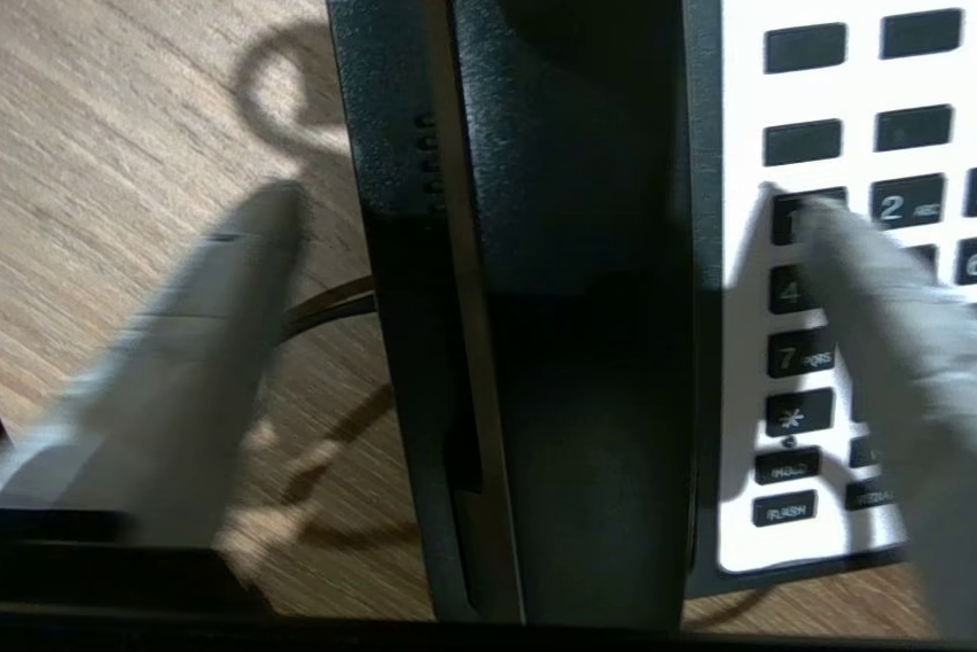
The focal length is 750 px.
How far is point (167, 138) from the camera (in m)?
0.190
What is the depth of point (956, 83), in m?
0.141
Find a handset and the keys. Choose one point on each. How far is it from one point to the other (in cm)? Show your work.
Handset: pixel (573, 169), depth: about 11.6 cm
Keys: pixel (905, 203), depth: about 14.8 cm
Difference across the image: about 6.9 cm
Depth difference = 14.8 - 11.6 = 3.2 cm
Total distance = sqrt(difference across the image^2 + depth difference^2) = sqrt(6.9^2 + 3.2^2) = 7.6 cm
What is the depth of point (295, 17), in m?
0.181
